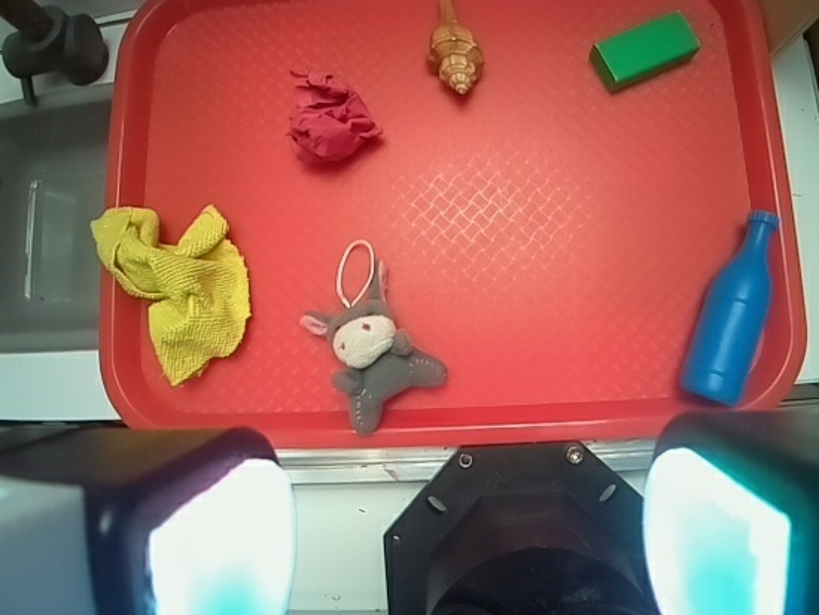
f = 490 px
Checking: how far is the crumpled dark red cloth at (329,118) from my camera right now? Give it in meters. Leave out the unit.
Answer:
0.280
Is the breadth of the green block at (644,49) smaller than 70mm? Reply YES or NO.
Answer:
YES.
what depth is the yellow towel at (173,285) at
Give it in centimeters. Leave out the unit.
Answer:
27.2
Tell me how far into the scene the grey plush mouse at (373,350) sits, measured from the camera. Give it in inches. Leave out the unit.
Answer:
9.8
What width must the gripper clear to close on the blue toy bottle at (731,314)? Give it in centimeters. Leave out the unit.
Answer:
3.4
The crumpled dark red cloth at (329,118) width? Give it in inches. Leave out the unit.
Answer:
1.9
